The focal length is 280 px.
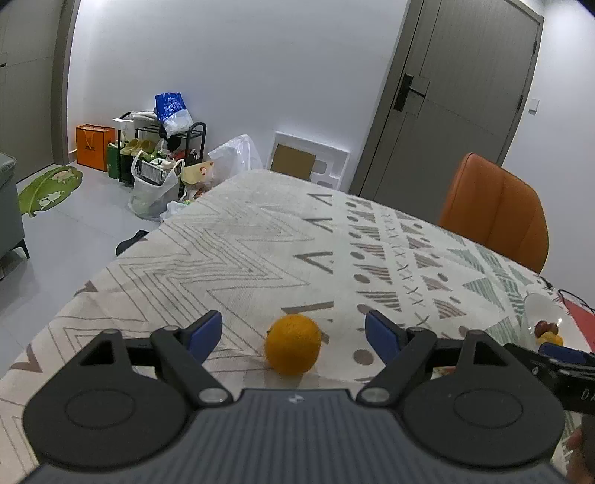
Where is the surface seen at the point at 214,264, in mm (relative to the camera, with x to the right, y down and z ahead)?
(-75, 15, 251)

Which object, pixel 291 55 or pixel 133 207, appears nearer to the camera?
pixel 291 55

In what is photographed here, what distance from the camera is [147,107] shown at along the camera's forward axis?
1615 mm

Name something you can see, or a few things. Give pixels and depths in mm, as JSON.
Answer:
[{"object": "shoe rack", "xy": [164, 149], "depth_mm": 1579}, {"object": "orange", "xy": [293, 343], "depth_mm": 166}]

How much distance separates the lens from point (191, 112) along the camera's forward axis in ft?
5.254

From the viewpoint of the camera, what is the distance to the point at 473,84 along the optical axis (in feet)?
3.808

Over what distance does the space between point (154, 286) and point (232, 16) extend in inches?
70.44

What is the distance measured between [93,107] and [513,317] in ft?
9.075

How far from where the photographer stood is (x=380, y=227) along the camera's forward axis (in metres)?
0.401

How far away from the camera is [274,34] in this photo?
1259 millimetres

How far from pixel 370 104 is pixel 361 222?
131.2 cm

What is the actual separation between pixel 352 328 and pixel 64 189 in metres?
2.218

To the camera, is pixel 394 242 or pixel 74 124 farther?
pixel 74 124

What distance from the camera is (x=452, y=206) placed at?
60.1 cm

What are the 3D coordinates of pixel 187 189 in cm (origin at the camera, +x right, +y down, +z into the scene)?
(-65.0, -35.9, 155.9)

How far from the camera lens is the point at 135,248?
0.792 feet

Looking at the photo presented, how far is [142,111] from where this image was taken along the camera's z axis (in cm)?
152.5
